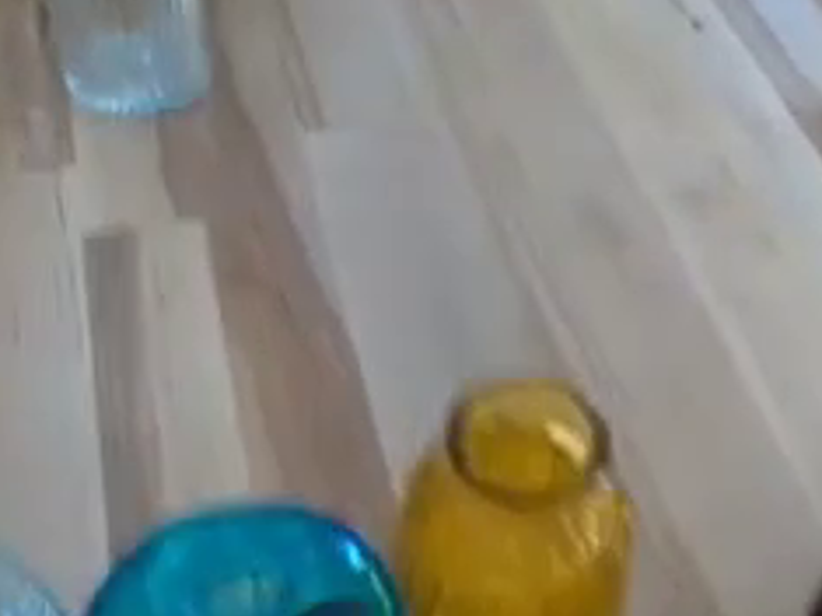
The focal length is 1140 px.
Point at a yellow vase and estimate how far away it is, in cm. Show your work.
Pixel: (515, 505)
Edge pixels: (400, 572), (624, 572)
Apparent span = 624 - 400 = 224 px
Actual span ~ 5.2 cm
Depth = focal length * actual span / apparent span = 1140 * 5.2 / 224 = 26.5 cm
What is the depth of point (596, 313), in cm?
42.8
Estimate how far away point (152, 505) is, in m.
0.352
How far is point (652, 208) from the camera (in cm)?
47.0
